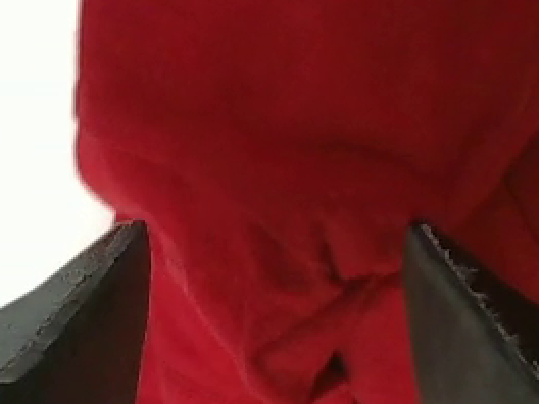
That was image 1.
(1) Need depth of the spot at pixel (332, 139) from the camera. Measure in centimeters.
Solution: 16.1 cm.
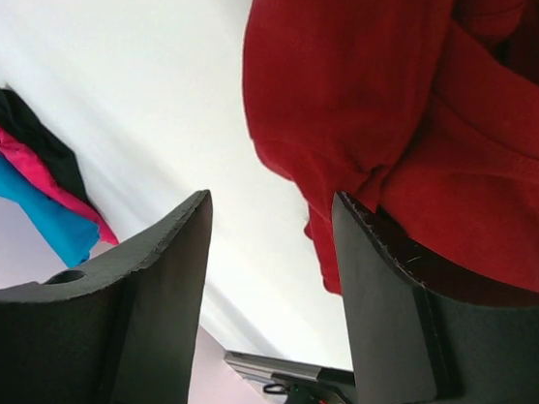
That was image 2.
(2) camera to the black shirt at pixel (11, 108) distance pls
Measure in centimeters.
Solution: 69.7 cm.
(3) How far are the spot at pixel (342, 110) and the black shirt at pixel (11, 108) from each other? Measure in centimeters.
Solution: 75.8 cm.
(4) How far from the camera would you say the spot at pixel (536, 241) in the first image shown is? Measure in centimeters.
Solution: 15.8 cm.
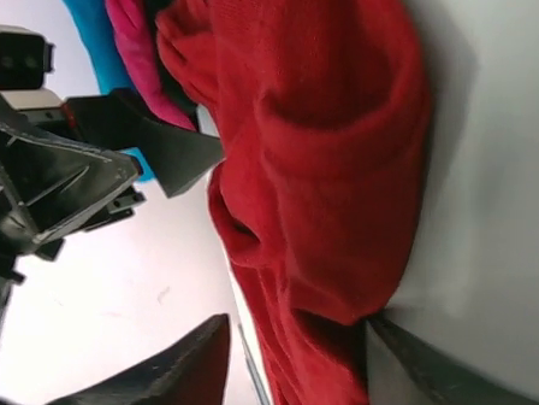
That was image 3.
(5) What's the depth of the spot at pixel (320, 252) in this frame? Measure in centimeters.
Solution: 12.6 cm.
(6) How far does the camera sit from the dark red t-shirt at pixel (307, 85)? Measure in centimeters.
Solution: 11.5 cm.
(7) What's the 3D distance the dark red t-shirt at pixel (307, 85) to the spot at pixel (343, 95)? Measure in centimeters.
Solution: 0.9 cm.
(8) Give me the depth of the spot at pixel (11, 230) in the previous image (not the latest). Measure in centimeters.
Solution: 87.9 cm.
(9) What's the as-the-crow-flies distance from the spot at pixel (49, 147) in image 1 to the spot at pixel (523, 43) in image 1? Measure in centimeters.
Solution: 19.7 cm.
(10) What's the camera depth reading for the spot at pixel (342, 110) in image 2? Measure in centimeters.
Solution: 14.9 cm.
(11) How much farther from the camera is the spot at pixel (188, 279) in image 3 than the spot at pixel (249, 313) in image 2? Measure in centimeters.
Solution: 23.4 cm.
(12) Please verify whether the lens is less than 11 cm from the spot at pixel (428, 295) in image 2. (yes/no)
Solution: Yes.
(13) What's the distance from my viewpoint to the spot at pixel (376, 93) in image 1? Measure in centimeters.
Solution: 15.2 cm.
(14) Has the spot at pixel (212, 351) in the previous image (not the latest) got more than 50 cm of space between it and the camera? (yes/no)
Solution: Yes.
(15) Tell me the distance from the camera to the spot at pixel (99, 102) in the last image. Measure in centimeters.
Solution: 39.6 cm.
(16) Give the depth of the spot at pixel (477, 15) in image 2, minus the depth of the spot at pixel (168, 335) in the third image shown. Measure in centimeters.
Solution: -78.0 cm.
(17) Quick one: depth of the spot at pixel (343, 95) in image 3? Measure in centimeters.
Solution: 11.4 cm.
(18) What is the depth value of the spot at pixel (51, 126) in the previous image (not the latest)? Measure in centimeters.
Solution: 66.3 cm.
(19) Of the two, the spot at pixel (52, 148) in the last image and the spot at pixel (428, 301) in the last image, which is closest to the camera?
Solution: The spot at pixel (428, 301) in the last image.
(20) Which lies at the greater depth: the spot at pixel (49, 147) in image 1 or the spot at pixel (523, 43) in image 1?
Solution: The spot at pixel (49, 147) in image 1.
